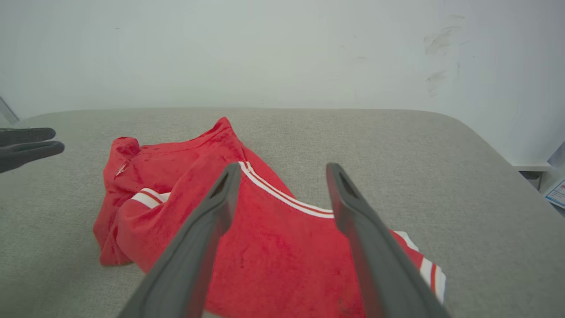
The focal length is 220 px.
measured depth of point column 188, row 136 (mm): 381
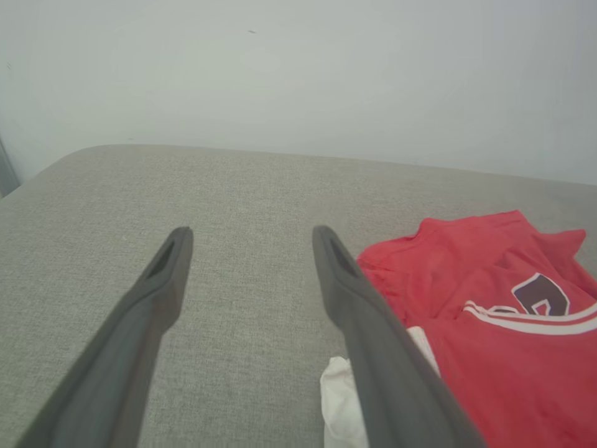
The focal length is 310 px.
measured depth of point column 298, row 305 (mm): 247
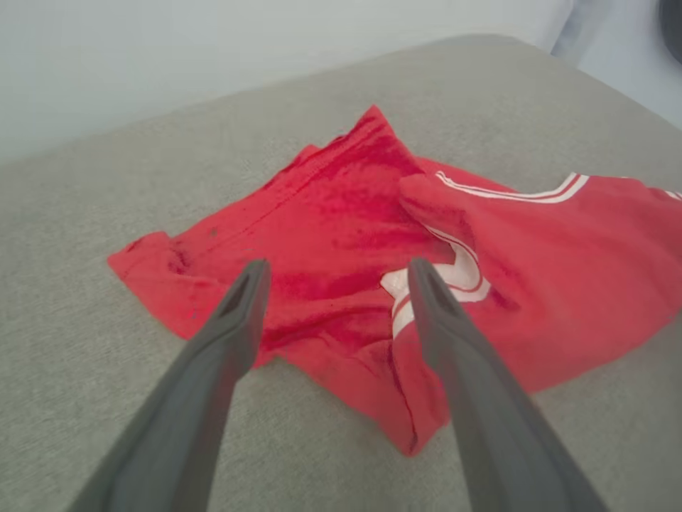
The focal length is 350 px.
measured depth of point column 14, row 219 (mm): 253
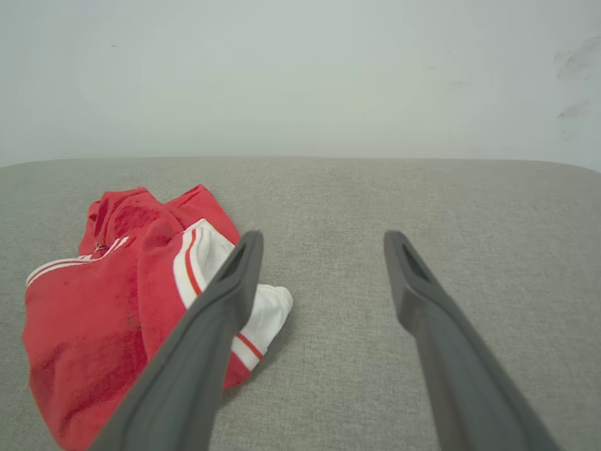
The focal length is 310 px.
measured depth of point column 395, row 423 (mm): 187
